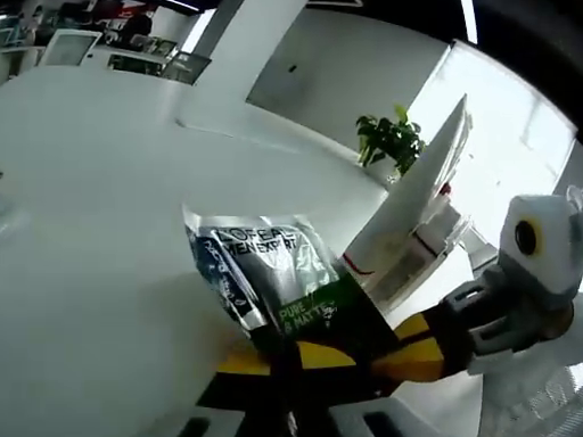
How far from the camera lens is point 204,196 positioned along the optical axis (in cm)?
21.5

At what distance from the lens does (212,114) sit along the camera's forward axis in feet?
1.654

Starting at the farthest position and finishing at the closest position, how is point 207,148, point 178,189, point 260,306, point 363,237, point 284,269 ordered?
1. point 207,148
2. point 178,189
3. point 363,237
4. point 284,269
5. point 260,306

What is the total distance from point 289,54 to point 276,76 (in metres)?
0.436

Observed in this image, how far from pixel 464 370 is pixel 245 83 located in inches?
121.61

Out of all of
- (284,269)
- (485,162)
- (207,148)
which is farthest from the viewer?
(485,162)

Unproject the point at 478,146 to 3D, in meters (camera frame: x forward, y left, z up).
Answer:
(1.779, -1.868, 0.759)

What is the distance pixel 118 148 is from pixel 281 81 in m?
3.487

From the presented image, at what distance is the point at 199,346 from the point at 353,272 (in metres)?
0.124

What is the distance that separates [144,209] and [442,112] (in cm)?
276.2

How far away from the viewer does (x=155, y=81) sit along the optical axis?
0.597 meters

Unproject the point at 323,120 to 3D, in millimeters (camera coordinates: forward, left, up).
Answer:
(2787, -402, 1223)

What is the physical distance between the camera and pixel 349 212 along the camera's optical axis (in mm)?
401

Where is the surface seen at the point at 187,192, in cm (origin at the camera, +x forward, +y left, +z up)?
(20.4, 9.5, 2.4)

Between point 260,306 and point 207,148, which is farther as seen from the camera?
point 207,148

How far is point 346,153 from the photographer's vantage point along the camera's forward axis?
1.285m

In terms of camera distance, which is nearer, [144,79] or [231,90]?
[144,79]

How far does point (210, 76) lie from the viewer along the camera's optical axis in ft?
7.358

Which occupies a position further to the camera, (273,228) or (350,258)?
(350,258)

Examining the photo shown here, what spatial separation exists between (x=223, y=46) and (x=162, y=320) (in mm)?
2837

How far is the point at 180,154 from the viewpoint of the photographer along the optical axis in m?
0.262

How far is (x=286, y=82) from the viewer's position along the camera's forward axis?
3.065 meters

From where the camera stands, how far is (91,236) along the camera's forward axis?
111 mm
